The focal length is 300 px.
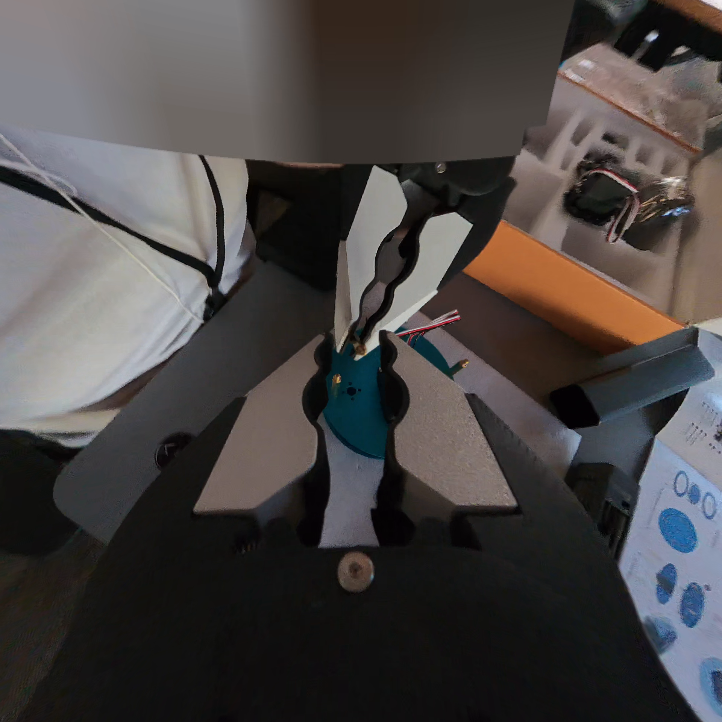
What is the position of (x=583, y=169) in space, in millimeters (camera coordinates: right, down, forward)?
(277, -238, 377)

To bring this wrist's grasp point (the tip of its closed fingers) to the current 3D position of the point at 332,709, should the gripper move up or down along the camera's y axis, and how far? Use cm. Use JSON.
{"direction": "down", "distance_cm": 5.6}

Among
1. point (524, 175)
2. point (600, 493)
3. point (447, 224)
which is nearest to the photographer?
point (447, 224)

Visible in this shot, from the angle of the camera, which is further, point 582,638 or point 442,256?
point 442,256

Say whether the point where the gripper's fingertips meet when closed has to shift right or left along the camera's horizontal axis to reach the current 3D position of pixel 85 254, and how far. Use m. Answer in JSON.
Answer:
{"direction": "left", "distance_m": 0.200}

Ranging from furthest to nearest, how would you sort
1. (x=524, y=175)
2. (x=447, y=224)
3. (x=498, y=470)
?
(x=524, y=175), (x=447, y=224), (x=498, y=470)

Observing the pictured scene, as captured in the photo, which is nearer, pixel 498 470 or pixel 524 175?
pixel 498 470

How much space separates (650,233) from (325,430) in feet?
1.514

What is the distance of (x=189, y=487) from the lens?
68 millimetres

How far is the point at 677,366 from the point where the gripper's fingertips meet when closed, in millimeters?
392

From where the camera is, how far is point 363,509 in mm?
264

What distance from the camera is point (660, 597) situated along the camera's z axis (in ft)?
0.928

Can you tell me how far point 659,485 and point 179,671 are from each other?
453 mm

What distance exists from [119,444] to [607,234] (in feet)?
1.689

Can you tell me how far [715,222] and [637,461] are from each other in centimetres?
30.1

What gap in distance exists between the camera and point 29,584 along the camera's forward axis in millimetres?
831

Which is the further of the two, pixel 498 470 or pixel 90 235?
pixel 90 235

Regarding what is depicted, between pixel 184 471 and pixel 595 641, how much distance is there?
8.1cm

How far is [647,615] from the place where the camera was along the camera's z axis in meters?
0.276

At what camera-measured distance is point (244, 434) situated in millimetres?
81

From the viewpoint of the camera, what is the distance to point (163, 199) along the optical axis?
25.2 cm

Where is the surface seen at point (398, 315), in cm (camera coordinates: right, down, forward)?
(2.2, -2.6, 17.7)

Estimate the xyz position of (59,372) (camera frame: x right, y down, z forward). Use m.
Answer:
(-0.253, 0.010, 0.255)

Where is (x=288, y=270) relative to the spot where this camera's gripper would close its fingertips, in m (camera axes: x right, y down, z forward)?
(-0.078, -0.087, 0.182)

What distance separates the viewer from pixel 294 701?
3.8 cm

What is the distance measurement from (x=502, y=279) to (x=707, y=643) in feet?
1.279

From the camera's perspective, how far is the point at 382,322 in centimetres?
17.6
